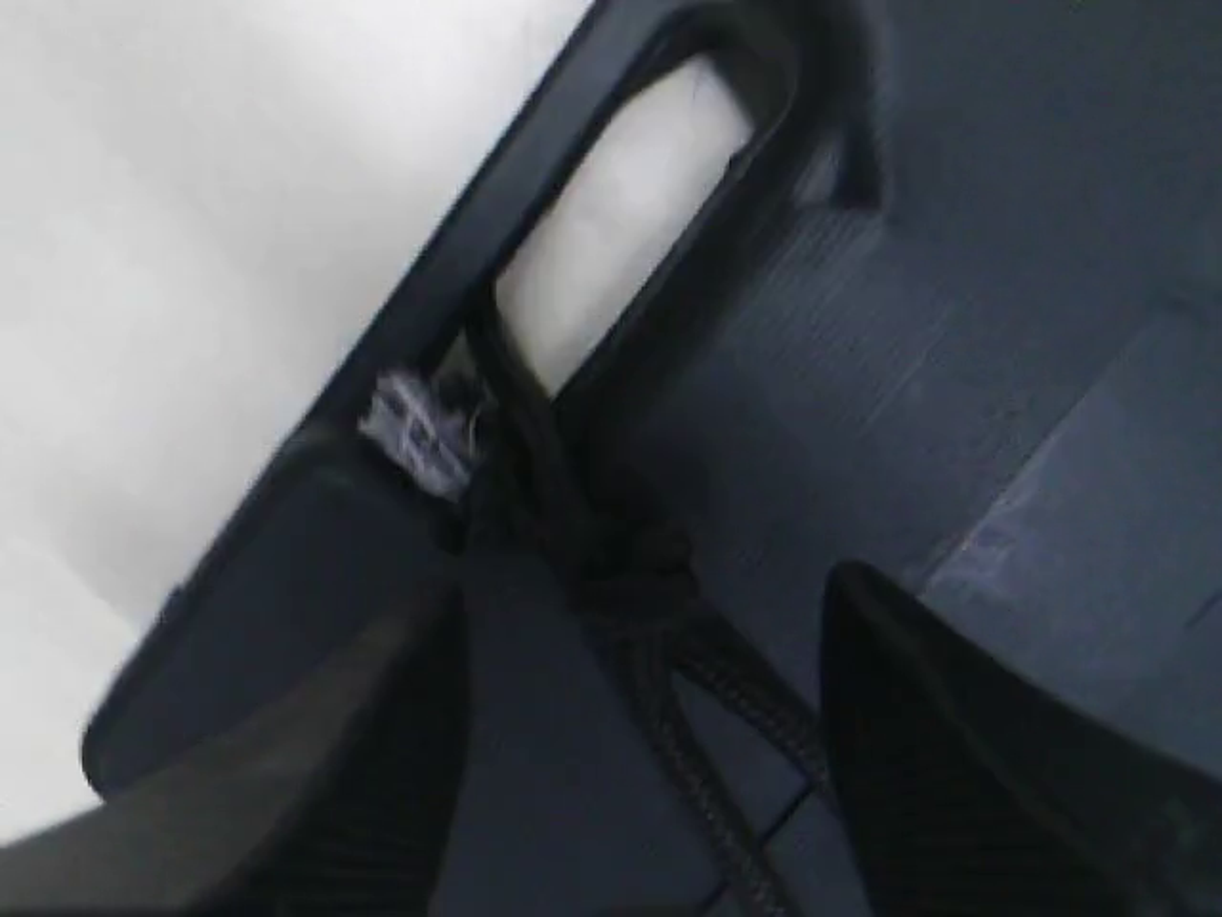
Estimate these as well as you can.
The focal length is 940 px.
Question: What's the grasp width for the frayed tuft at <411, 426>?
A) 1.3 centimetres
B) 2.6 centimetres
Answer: A

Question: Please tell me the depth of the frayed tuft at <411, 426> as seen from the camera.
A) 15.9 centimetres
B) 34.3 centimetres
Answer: A

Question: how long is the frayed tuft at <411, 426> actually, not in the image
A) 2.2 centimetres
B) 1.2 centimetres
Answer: A

